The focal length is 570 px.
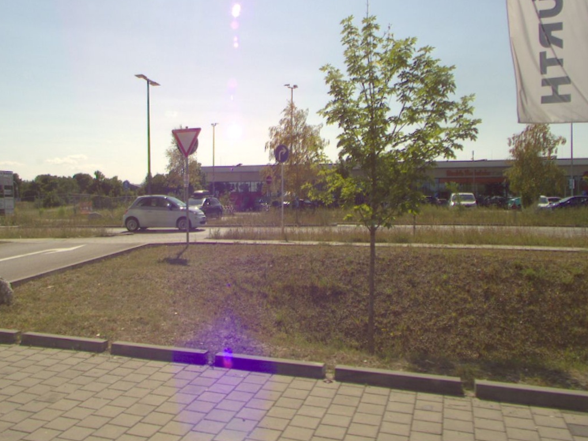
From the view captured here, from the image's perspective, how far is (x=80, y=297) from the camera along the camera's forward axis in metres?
8.05

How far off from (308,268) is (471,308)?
3.30 metres

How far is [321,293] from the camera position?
11.6m

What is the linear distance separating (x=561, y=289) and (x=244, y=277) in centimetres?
593

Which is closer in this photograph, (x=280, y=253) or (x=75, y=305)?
(x=75, y=305)

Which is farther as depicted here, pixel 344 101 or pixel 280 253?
pixel 280 253

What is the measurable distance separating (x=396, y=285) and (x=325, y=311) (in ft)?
5.23

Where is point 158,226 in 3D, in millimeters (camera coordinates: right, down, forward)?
(-5751, 256, 23540)

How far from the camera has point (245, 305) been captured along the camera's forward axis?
9.35 m

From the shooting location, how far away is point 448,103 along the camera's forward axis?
9.68m

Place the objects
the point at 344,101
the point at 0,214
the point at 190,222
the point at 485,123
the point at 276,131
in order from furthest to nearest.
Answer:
the point at 276,131 > the point at 0,214 > the point at 190,222 > the point at 344,101 > the point at 485,123

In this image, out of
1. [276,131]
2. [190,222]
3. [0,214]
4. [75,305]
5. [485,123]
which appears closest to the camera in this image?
[75,305]

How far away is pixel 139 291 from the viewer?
8.71m

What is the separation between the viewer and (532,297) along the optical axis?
36.3 ft

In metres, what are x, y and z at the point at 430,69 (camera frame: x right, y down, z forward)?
(1.97, -2.13, 8.52)

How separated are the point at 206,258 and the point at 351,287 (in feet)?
10.2

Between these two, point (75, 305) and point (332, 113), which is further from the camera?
point (332, 113)

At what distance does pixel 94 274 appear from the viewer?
10.00 metres

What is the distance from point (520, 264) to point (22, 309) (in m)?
9.30

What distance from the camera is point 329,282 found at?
1184 centimetres

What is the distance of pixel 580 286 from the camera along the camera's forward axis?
11204 millimetres

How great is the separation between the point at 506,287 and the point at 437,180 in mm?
4469

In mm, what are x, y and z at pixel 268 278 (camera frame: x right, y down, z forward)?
(-545, 1146, 11793)
